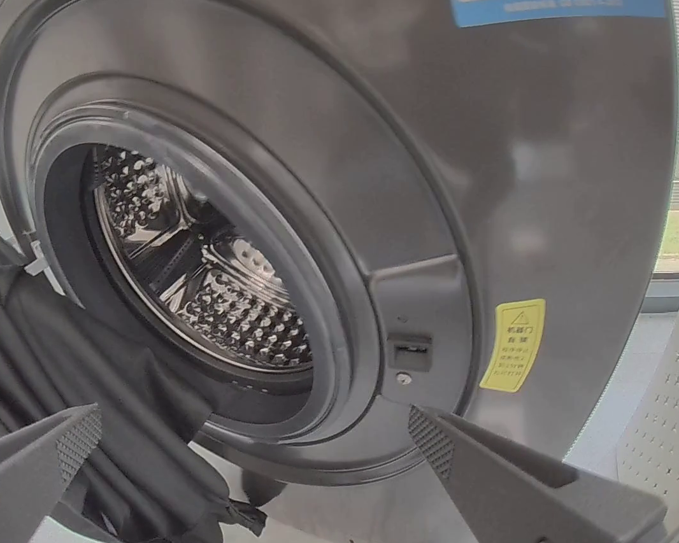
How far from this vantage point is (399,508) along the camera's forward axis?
28.1 cm

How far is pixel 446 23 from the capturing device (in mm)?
82

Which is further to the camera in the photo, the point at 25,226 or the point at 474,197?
the point at 25,226

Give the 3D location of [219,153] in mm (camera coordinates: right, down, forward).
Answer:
(-54, -55, 139)

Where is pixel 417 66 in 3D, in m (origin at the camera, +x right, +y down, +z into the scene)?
(0.027, -0.061, 0.092)

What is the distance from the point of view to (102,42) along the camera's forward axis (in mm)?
112

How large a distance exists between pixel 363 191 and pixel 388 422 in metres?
0.156

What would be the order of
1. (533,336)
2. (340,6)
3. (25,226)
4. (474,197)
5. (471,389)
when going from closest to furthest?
(340,6) → (474,197) → (533,336) → (471,389) → (25,226)

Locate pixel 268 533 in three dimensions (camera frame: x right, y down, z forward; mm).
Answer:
(-90, 441, 467)

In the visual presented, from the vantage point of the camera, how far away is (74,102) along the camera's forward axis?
141 mm

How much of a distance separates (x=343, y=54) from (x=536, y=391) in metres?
0.166

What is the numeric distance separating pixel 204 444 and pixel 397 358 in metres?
0.317

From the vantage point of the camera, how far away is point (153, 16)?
0.099 m

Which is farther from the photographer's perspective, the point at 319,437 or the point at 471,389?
the point at 319,437

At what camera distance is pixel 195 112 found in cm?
12.9

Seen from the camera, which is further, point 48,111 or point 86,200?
point 86,200

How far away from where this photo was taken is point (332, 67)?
9.9 cm

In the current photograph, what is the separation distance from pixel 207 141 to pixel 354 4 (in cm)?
8.8

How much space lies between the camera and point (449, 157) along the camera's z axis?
4.20 inches

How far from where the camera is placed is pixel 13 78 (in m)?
0.136

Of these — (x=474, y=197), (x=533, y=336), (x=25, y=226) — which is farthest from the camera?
(x=25, y=226)

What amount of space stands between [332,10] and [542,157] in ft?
0.261

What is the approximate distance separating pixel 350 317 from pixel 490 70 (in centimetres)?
12.5
